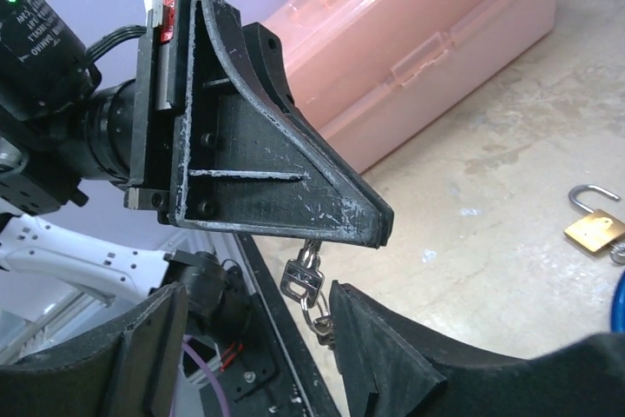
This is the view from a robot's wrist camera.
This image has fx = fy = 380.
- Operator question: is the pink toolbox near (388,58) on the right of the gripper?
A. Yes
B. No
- A
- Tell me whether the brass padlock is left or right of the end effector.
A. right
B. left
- A
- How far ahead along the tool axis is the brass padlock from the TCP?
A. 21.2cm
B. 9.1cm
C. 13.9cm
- C
